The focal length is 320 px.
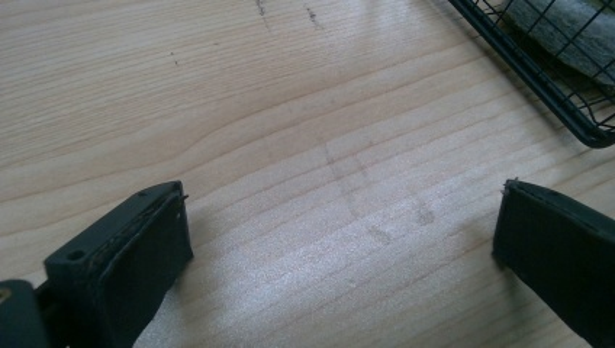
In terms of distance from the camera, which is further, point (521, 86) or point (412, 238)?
point (521, 86)

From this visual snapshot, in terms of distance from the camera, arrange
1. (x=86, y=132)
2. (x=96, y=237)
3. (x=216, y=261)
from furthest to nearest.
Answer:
(x=86, y=132), (x=216, y=261), (x=96, y=237)

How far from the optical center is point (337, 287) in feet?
0.307

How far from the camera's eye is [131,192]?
0.107 metres

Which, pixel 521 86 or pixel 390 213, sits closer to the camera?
pixel 390 213

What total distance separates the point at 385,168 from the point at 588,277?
6.1 cm

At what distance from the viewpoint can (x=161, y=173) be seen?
111 millimetres

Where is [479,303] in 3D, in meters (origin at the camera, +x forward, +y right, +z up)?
(0.091, 0.050, -0.038)

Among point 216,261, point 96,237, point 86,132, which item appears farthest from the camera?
point 86,132

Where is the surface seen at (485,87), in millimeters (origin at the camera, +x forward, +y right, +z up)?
(127, 72, 35)

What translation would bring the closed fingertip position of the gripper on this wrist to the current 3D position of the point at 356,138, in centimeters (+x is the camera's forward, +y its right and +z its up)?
(0.3, 0.8, 2.1)

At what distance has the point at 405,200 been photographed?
10.6 cm

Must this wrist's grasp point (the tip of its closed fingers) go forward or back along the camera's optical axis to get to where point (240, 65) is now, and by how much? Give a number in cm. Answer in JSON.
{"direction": "forward", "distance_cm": 1.9}

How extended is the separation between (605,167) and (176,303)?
0.493ft

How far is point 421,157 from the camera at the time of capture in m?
0.113

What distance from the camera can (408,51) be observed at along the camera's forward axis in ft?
0.446

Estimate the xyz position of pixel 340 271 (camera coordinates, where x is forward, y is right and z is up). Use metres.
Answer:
(0.096, 0.010, -0.030)

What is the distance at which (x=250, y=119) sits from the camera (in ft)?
0.396

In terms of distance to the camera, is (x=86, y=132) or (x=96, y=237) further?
(x=86, y=132)

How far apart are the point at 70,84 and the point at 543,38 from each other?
18.8 centimetres

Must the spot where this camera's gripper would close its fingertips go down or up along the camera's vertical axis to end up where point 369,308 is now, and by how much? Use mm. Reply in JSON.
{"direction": "down", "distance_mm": 31}

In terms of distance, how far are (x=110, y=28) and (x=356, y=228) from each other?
0.142m

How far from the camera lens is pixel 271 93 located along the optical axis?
12.6 cm

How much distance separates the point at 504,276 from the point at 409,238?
1.16 inches

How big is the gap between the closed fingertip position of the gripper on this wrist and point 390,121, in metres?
0.036

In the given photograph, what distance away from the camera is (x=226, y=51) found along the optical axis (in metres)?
0.137

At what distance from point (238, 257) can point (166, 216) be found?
0.101 feet
